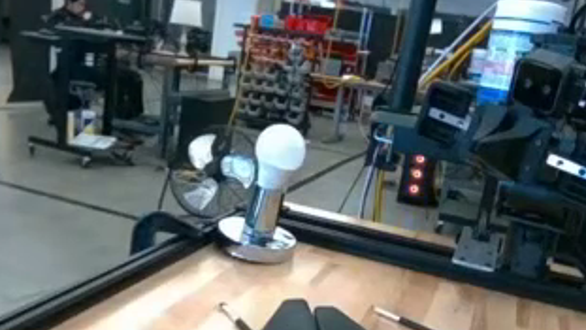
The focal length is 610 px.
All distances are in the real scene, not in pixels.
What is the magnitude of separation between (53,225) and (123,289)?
216.1cm

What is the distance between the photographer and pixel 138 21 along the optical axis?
397.5 cm

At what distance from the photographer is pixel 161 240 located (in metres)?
0.596

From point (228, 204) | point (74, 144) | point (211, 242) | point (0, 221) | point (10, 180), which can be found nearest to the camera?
point (211, 242)

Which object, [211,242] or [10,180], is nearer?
[211,242]

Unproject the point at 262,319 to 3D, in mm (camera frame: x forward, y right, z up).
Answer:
(447, -23, -116)

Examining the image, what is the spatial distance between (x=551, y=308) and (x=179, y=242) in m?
0.332

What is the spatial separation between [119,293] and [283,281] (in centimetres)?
13.5

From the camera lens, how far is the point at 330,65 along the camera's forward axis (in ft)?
12.194

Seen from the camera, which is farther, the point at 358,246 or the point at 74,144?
the point at 74,144

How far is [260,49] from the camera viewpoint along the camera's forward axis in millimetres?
3879

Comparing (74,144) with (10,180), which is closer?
(10,180)

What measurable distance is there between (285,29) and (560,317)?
3.487 meters

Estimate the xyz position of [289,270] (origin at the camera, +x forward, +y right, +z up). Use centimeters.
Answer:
(53.0, -0.4, -9.3)

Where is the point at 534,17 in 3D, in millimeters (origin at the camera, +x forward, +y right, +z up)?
(555, 209, 127)

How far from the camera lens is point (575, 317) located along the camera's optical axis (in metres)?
0.516

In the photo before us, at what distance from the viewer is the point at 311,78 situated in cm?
372.7

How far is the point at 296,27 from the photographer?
384.8cm

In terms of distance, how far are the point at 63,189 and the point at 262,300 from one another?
8.507ft

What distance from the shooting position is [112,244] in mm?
2349

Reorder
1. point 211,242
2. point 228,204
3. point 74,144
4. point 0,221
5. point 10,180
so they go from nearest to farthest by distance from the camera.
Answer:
point 211,242 < point 228,204 < point 0,221 < point 10,180 < point 74,144

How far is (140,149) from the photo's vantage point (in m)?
3.597

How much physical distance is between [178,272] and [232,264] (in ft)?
0.166
